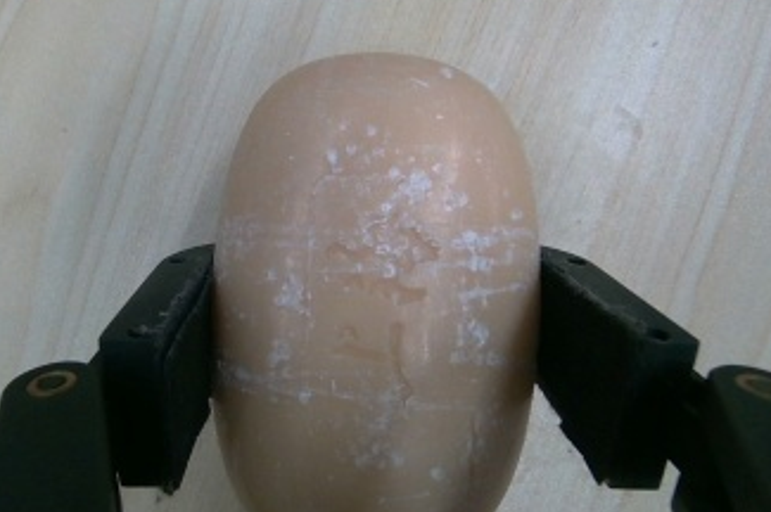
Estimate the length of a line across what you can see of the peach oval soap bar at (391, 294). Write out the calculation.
True span ≈ 5.1 cm
Endpoints: (216, 291), (536, 297)
Apparent span = sqrt((536 - 216)^2 + (297 - 291)^2) = 320 px
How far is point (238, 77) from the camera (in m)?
0.130
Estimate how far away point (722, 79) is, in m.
0.124
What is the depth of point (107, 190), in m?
0.131
